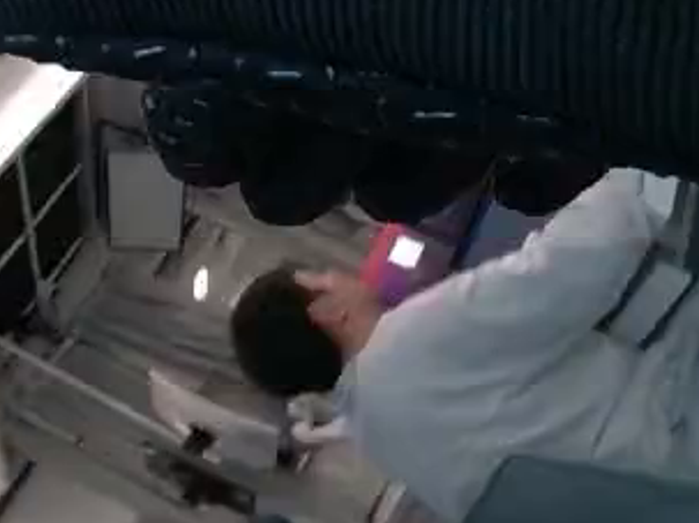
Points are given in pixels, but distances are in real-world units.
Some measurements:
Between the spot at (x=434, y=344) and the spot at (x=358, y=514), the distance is 3.11 m.
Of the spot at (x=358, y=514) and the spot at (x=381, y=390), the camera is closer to the spot at (x=381, y=390).
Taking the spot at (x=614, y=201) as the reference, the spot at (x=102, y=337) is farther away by 3.50 m.
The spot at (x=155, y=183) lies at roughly 4.66 m from the camera.
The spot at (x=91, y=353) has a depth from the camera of 4.81 m.
